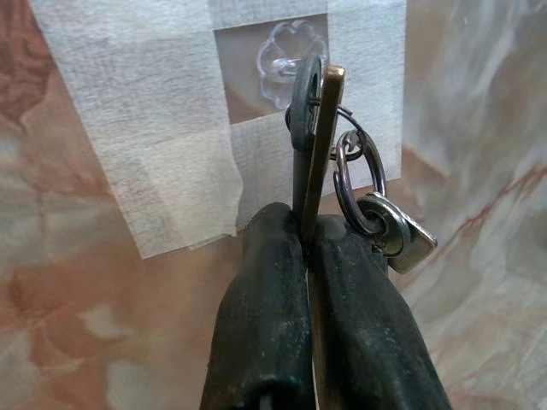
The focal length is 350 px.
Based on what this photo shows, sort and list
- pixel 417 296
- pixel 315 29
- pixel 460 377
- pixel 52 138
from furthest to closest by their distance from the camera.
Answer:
pixel 460 377, pixel 417 296, pixel 315 29, pixel 52 138

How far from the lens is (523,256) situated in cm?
27.4

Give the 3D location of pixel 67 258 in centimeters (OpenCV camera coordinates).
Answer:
(-5.9, 1.5, 9.9)

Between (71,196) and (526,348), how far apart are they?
501 millimetres

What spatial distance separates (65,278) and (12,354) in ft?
0.093

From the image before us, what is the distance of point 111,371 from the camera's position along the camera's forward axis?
121 mm

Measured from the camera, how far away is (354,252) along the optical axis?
7.3 centimetres

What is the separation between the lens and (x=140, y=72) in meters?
0.089

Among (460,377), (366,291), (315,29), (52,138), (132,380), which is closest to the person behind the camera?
(366,291)

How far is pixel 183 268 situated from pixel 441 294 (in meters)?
0.177

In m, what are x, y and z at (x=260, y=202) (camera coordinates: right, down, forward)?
(-0.005, -0.001, 0.120)

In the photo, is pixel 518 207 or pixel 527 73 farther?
pixel 518 207

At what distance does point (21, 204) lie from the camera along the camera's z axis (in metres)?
0.088

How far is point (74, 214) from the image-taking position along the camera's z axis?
0.312 ft

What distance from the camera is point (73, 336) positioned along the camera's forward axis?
4.32 inches

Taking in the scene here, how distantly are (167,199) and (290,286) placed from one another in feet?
0.185

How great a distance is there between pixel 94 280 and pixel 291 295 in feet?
0.237

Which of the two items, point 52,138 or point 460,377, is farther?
point 460,377

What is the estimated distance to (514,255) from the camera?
26.3 cm

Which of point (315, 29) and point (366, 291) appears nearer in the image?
point (366, 291)

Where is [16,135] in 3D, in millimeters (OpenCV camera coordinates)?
(-61, -17, 81)

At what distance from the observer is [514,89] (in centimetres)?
17.1
